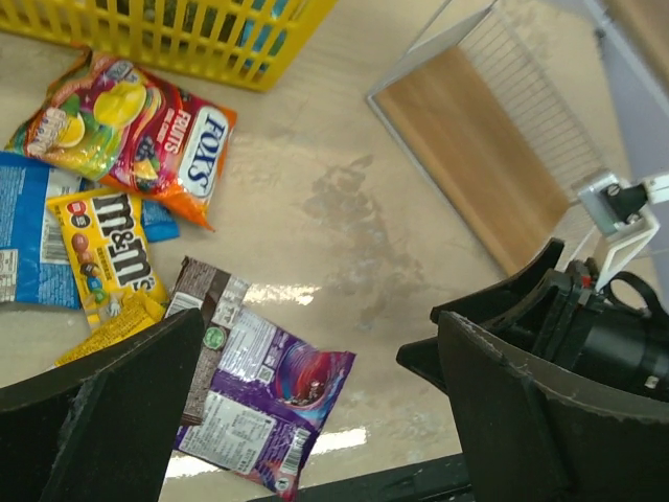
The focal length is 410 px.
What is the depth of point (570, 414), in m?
0.066
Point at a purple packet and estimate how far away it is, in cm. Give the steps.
Location: (275, 391)
Edges: (212, 379), (322, 428)
Apparent size = sqrt((322 - 212)**2 + (428 - 379)**2) = 120 px
Actual size ~ 10.2 cm
Depth = focal length * actual size / apparent size = 410 * 10.2 / 120 = 34.9 cm
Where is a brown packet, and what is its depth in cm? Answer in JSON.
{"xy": [205, 288], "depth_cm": 32.6}
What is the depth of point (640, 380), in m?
0.234
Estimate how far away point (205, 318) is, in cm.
32.2
